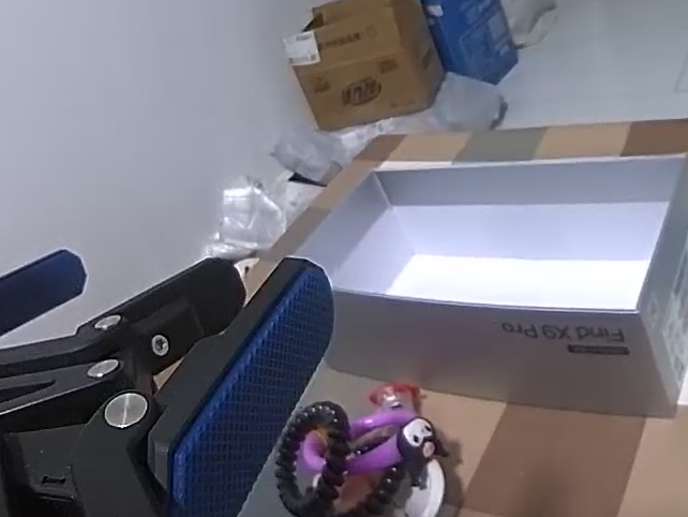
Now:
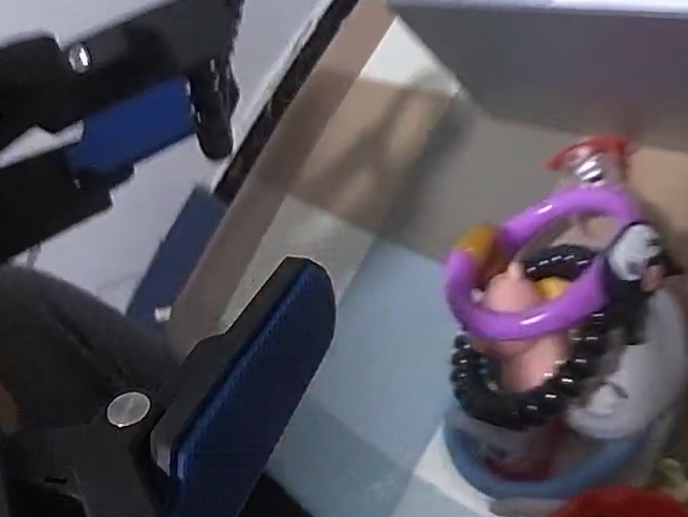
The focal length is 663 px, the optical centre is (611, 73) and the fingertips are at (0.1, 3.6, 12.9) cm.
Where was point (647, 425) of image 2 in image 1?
out of view
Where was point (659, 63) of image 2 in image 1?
[433, 333]
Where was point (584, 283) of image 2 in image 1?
[384, 446]
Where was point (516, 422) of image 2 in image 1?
out of view
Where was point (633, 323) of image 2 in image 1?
[416, 475]
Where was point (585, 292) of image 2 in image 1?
[384, 450]
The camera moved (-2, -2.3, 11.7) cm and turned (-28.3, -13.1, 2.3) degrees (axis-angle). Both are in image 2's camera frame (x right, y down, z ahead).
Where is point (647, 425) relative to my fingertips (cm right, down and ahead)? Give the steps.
Same point in image 1: out of view, so can't triangulate
Depth ≈ 13.2 cm
Right of the camera ≈ 0.8 cm
Down from the camera ≈ 7.8 cm
Offset = (right, down, depth) − fingertips = (0.8, 7.8, 13.2) − (0.1, 3.6, 12.9) = (0.7, 4.2, 0.3) cm
If I closed now, would that point be between the fingertips? no
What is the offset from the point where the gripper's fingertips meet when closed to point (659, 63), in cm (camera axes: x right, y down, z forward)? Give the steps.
Same point in image 1: (433, 333)
Lens distortion: too large to triangulate
Depth ≈ 15.3 cm
Right of the camera = (x − centre x) × depth ÷ focal length = (659 − 611) × 15.3 ÷ 663 = 1.1 cm
Down from the camera = (y − centre y) × depth ÷ focal length = (63 − 73) × 15.3 ÷ 663 = -0.2 cm
Offset = (right, down, depth) − fingertips = (1.1, -0.2, 15.3) − (0.1, 3.6, 12.9) = (1.0, -3.8, 2.4) cm
If I closed now, would that point be between the fingertips? no
